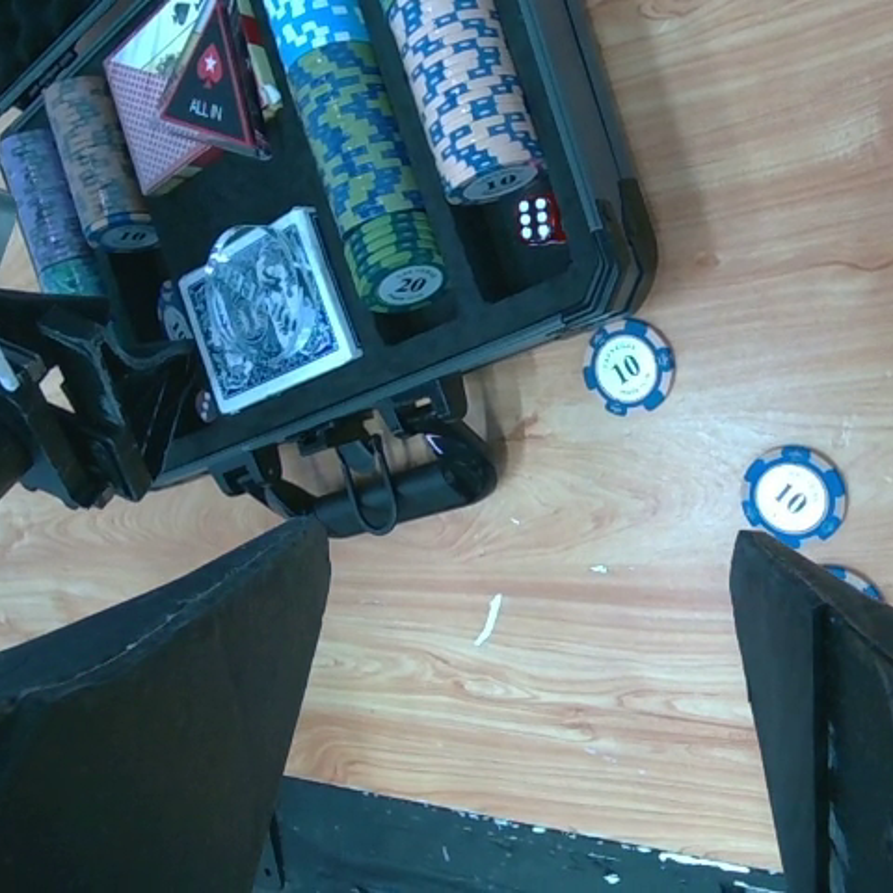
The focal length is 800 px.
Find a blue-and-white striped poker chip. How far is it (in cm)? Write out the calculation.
Position in the image: (793, 484)
Endpoints: (747, 471), (843, 519)
Size in the image = √((843 - 747)² + (519 - 471)²) = 107 px
True size ≈ 4.0 cm
Distance = focal length × true size / size in the image = 800 × 4.0 / 107 = 29.9 cm
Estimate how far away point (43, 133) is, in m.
0.402
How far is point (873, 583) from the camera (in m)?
0.299
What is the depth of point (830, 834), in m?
0.092
